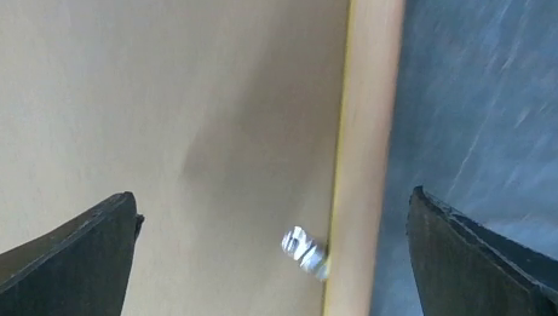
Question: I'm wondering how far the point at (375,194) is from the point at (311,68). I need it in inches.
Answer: Roughly 1.9 inches

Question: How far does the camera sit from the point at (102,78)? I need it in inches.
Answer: Roughly 6.7 inches

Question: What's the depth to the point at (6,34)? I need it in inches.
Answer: Roughly 6.7 inches

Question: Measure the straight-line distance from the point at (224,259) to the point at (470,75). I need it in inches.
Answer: Roughly 4.2 inches

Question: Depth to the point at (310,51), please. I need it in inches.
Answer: Roughly 6.5 inches

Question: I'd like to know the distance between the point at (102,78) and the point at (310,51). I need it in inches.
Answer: Roughly 2.7 inches

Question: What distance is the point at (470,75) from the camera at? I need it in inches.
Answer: Roughly 6.9 inches

